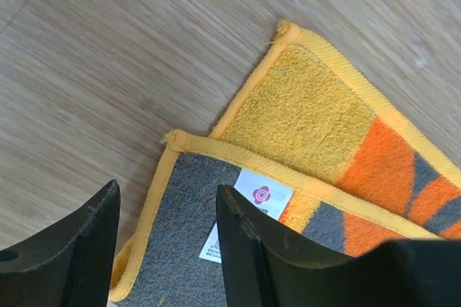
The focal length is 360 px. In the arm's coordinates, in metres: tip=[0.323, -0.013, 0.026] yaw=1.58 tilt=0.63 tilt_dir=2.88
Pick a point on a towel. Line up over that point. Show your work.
Towel: at (309, 142)
Spot straight below the gripper: (165, 182)
Error right in the image: about 0.070 m
Error up in the image: about 0.015 m
Image right, in the arm's axes = (cos(yaw), sin(yaw)) = (cos(1.58), sin(1.58)) = (-0.009, 1.000)
Image up, in the arm's axes = (-sin(yaw), cos(yaw)) = (-1.000, -0.009)
Move = error right * image right + error up * image up = 0.070 * (-0.009, 1.000) + 0.015 * (-1.000, -0.009) = (-0.016, 0.070) m
New position = tip + move = (0.323, -0.013) + (-0.016, 0.070) = (0.307, 0.057) m
Length of the move = sqrt((-0.016)^2 + 0.070^2) = 0.072 m
Lined up before moving (within 0.02 m)? 0.072 >= 0.02, so no
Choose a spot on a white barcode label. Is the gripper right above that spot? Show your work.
White barcode label: at (265, 193)
Spot straight below the gripper: (165, 182)
Error right in the image: about 0.048 m
Error up in the image: about -0.008 m
Image right, in the arm's axes = (cos(yaw), sin(yaw)) = (cos(1.58), sin(1.58)) = (-0.009, 1.000)
Image up, in the arm's axes = (-sin(yaw), cos(yaw)) = (-1.000, -0.009)
Move = error right * image right + error up * image up = 0.048 * (-0.009, 1.000) + (-0.008) * (-1.000, -0.009) = (0.008, 0.048) m
New position = tip + move = (0.323, -0.013) + (0.008, 0.048) = (0.331, 0.035) m
Length of the move = sqrt(0.008^2 + 0.048^2) = 0.049 m
Lined up (within 0.02 m)? 0.049 >= 0.02, so no
